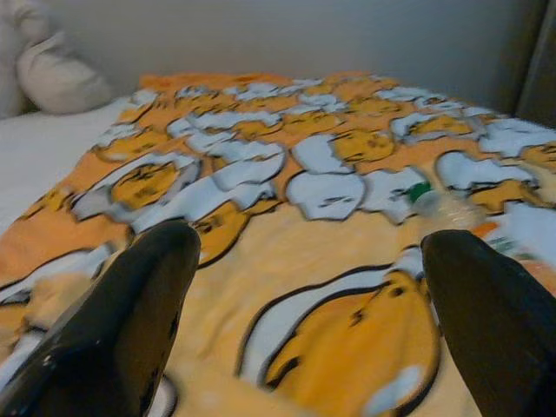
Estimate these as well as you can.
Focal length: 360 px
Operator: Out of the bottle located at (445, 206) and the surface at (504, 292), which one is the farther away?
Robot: the bottle located at (445, 206)
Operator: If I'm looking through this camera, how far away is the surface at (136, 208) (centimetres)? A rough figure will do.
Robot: approx. 43 cm
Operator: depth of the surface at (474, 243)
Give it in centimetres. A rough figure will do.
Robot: approx. 9 cm
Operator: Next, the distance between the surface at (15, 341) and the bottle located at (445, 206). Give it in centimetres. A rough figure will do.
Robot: approx. 40 cm
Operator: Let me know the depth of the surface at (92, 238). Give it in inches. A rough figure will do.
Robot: approx. 15 in
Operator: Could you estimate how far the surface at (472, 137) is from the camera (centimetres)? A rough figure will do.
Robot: approx. 56 cm
